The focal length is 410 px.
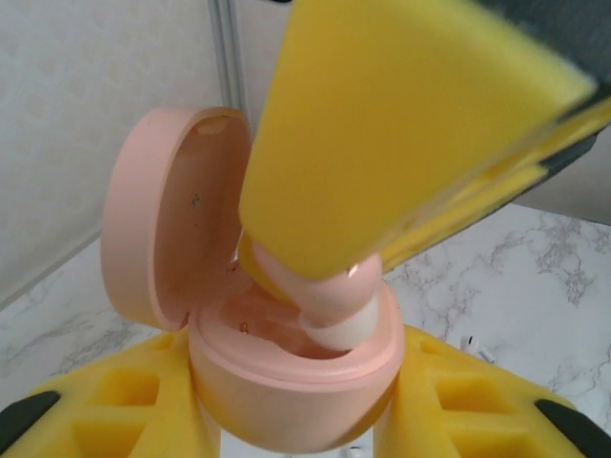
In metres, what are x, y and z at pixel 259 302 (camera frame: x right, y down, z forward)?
(-0.009, 0.014, 0.076)

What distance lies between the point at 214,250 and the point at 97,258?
522 mm

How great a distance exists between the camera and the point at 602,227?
0.58 m

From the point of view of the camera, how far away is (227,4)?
702mm

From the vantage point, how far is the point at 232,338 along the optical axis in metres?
0.06

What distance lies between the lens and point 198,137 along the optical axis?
0.08m

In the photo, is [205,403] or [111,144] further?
[111,144]

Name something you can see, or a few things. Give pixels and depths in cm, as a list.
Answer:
- salmon-pink charging case (275, 400): 5.8 cm
- salmon-pink earbud (339, 306): 5.7 cm

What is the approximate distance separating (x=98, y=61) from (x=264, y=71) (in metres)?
0.32

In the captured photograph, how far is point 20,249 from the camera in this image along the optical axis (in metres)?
0.51

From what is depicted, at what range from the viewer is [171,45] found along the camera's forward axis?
64.9 cm

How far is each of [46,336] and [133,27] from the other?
42.8 cm

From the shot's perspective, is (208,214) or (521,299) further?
(521,299)

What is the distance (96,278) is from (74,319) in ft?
0.22

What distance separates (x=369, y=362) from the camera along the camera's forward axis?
0.06 m

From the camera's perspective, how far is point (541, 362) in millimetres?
417

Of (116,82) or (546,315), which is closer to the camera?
(546,315)

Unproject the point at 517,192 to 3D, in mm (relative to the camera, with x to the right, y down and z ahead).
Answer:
(45, -8, 87)
